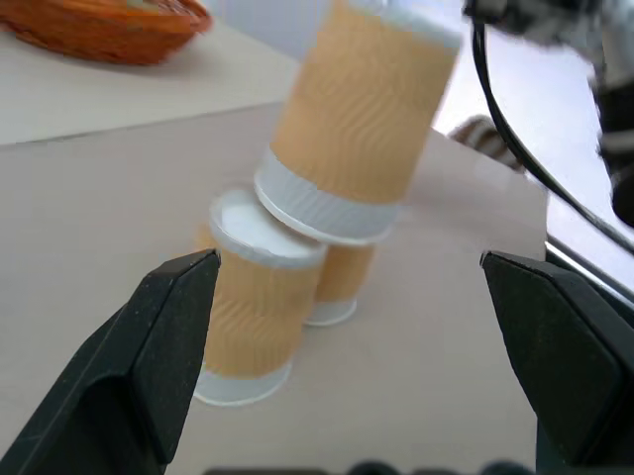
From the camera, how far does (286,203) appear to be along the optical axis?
0.17m

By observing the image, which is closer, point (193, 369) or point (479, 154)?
point (193, 369)

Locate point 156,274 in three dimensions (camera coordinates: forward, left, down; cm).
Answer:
(7.7, 3.2, 0.7)

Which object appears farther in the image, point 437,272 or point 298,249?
point 437,272

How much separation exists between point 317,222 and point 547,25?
0.23m

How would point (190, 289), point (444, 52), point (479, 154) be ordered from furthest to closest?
point (479, 154) → point (444, 52) → point (190, 289)

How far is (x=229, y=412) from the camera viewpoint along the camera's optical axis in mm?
173

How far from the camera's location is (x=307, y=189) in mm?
165

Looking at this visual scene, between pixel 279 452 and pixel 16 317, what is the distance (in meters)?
0.13

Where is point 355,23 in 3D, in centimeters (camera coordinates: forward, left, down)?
(14.0, -1.4, -7.8)

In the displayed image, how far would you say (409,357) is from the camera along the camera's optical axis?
238 mm

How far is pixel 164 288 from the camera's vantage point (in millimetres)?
73

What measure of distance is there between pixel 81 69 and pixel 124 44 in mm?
53

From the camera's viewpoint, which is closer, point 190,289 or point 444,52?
point 190,289

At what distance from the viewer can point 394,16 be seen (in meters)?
0.14

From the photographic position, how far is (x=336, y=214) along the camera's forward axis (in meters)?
0.17

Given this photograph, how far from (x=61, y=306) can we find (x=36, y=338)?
20 mm

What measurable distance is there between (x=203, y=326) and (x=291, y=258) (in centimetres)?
7.1

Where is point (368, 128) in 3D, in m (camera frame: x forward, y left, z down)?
(0.152, -0.020, -0.043)

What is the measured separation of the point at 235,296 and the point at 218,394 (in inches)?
2.04

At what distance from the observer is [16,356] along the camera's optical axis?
6.38 inches

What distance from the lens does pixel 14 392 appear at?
5.95 inches

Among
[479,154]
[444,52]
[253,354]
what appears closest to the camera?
[444,52]
